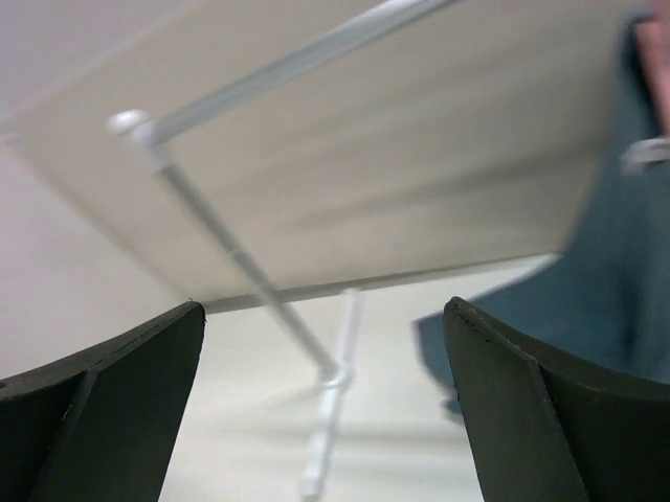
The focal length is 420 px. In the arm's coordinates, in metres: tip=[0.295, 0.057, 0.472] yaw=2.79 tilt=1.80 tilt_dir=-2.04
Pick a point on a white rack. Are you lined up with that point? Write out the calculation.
White rack: at (152, 135)
Going straight down, the gripper lands: below the picture
Error right in the picture ~ -0.170 m
Error up in the picture ~ 0.285 m
Picture right, in the arm's axes = (cos(yaw), sin(yaw)) = (cos(2.79), sin(2.79)) = (-0.939, 0.344)
Picture up, in the arm's axes = (-sin(yaw), cos(yaw)) = (-0.344, -0.939)
Move = error right * picture right + error up * picture up = -0.170 * (-0.939, 0.344) + 0.285 * (-0.344, -0.939) = (0.062, -0.326) m
New position = tip + move = (0.295, 0.057) + (0.062, -0.326) = (0.357, -0.269) m
Length of the move = sqrt(0.062**2 + (-0.326)**2) = 0.332 m
Lined up (within 0.02 m)? 0.332 >= 0.02, so no
